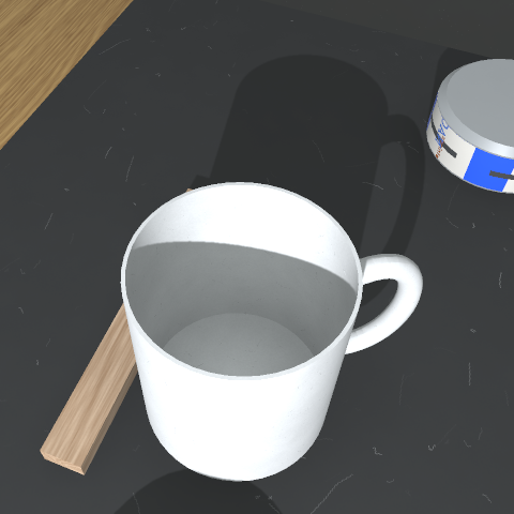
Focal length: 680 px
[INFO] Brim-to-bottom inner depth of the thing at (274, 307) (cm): 9.5
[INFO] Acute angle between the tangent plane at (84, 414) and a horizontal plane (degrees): 0
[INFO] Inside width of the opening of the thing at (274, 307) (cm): 8.2
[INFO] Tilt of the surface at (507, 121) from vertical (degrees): 90
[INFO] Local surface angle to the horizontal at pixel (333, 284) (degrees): 90
